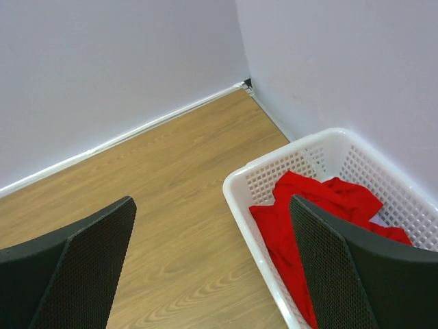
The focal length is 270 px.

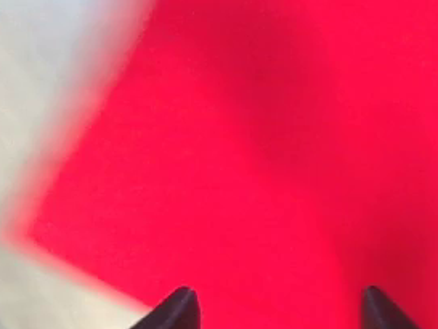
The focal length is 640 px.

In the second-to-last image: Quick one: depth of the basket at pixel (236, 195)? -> 486 millimetres
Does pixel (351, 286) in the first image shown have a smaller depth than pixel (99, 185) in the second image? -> yes
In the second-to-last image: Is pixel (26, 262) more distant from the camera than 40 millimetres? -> yes
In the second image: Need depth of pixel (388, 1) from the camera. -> 193 millimetres
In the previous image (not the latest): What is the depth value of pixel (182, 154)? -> 707 millimetres
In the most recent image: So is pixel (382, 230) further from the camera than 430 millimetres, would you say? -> no
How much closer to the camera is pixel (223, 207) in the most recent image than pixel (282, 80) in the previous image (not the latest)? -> 432 millimetres
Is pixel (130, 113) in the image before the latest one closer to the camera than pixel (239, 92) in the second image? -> no
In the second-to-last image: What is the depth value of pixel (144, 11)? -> 653 millimetres
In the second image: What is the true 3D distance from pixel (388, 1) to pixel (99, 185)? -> 115 millimetres
